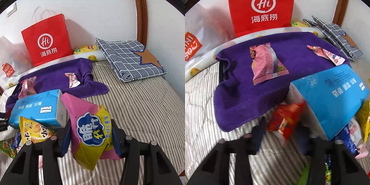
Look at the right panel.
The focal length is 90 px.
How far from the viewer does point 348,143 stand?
7.7cm

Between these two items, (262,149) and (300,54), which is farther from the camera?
(300,54)

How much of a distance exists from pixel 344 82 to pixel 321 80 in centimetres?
4.4

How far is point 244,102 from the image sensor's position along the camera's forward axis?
11.5 centimetres

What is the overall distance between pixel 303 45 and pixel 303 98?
247 mm

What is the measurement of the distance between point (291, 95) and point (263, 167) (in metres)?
0.121

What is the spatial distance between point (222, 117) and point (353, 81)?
0.222 m

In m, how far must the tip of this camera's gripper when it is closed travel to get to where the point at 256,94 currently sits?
0.065

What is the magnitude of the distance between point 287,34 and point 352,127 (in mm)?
319

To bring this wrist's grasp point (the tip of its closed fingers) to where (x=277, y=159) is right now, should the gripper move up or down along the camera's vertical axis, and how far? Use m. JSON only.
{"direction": "down", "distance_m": 0.060}

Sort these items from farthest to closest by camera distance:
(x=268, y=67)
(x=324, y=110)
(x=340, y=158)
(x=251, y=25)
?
(x=251, y=25) > (x=268, y=67) > (x=324, y=110) > (x=340, y=158)

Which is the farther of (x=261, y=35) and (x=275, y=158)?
(x=261, y=35)

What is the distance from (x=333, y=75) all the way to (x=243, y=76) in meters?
0.177

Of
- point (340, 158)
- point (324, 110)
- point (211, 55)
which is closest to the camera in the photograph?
point (340, 158)

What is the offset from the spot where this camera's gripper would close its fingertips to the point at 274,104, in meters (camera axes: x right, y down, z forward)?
(-0.009, -0.021, 0.014)

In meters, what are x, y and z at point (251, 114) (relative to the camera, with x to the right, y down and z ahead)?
(-0.039, 0.032, 0.124)

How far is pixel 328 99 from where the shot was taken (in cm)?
9.2

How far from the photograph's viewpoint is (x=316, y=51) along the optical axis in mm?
237

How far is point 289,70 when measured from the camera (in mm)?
194

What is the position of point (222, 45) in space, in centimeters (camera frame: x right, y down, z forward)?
(-17.2, -14.8, 20.3)

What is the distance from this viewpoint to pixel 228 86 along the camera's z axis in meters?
0.143

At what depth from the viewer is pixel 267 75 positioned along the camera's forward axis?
15.7cm

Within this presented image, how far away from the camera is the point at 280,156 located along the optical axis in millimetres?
108

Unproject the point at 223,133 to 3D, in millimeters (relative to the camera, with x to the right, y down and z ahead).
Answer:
(-99, 73, 123)

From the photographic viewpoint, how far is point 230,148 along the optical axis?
49 mm

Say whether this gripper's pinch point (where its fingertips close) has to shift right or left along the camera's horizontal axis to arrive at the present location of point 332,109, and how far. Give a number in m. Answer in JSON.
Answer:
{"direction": "right", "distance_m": 0.059}

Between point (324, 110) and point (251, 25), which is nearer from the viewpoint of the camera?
point (324, 110)
